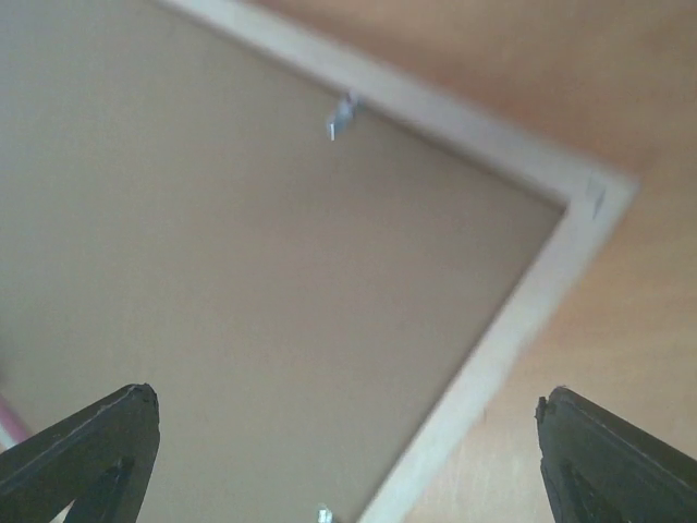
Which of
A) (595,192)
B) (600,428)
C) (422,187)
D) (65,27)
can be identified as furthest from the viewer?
(65,27)

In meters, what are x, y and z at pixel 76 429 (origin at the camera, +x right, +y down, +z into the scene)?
(-0.044, 0.028, 0.069)

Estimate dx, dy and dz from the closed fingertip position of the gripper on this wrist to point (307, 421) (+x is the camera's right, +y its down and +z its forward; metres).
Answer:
(-0.020, 0.048, 0.120)

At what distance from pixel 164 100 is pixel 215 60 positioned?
0.133ft

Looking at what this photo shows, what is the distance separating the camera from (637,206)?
0.15 m

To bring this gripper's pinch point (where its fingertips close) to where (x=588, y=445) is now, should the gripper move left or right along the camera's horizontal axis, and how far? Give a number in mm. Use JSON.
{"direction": "right", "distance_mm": 42}

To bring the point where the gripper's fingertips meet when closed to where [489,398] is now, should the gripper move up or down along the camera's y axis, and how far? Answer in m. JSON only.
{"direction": "down", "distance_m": 0.024}

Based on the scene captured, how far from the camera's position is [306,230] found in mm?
207

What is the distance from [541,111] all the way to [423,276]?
8.0cm

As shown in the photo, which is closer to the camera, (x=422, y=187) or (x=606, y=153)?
(x=606, y=153)

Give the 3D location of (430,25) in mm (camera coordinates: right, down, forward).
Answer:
(36, -97, 178)

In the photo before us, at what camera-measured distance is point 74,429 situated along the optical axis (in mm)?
69

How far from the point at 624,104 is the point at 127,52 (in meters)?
0.26

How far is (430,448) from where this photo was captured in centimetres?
19.0

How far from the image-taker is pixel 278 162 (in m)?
0.21

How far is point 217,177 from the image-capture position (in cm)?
22.9

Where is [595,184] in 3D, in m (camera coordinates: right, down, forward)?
(0.091, -0.027, 0.154)

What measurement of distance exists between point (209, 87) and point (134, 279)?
4.88 inches

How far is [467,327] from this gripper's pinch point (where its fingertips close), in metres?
0.10

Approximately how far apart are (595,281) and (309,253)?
0.12m

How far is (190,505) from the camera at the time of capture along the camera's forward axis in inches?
9.95

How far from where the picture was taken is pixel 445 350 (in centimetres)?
18.3

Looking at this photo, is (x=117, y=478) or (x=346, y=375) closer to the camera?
(x=117, y=478)

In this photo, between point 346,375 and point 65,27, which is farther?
point 65,27

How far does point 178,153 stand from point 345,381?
0.15 meters

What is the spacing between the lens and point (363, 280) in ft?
0.65

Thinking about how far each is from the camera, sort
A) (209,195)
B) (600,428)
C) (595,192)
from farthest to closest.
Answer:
(209,195), (595,192), (600,428)
